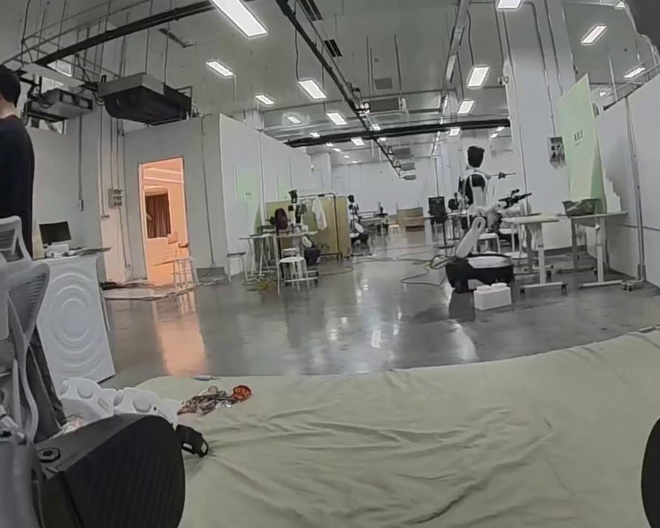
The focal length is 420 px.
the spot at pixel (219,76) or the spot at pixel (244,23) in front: the spot at pixel (244,23)
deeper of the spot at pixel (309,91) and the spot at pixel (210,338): the spot at pixel (309,91)
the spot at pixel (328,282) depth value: 6.0 m
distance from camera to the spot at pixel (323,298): 5.0 m
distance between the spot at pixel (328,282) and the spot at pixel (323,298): 1.0 m
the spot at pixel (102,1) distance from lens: 5.7 m
